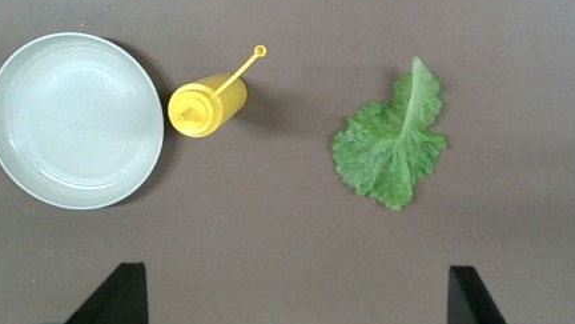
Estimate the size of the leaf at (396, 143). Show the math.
True size ≈ 14.3 cm
Edges: (351, 189), (441, 98)
Size in pixels = √((441 - 351)² + (189 - 98)²) = 128 px
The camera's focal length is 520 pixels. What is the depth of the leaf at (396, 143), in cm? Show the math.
Distance from the camera = focal length · true size / size in pixels = 520 · 14.3 / 128 = 58.1 cm
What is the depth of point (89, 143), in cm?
58.5
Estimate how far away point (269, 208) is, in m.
0.599
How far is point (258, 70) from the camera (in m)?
0.581
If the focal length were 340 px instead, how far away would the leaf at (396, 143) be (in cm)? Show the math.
Distance from the camera = focal length · true size / size in pixels = 340 · 14.3 / 128 = 38.0 cm
